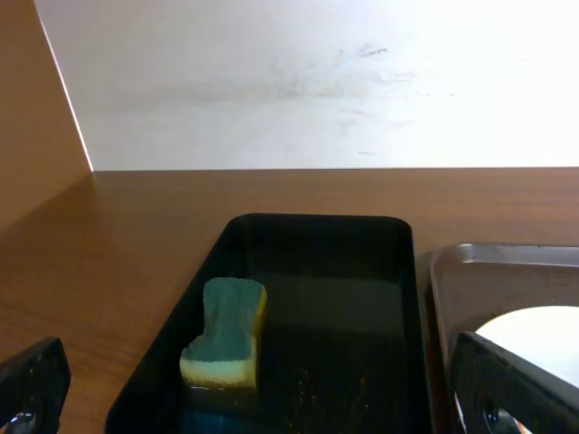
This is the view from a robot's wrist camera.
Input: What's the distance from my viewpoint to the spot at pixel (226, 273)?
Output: About 39.1 centimeters.
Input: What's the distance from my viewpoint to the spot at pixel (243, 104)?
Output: About 59.3 centimeters.
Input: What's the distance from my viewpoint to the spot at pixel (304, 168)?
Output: About 63.0 centimeters.
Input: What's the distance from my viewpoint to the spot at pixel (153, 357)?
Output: About 26.5 centimeters.
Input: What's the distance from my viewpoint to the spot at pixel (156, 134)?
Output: About 64.5 centimeters.
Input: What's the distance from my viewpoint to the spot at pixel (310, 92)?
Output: About 56.8 centimeters.
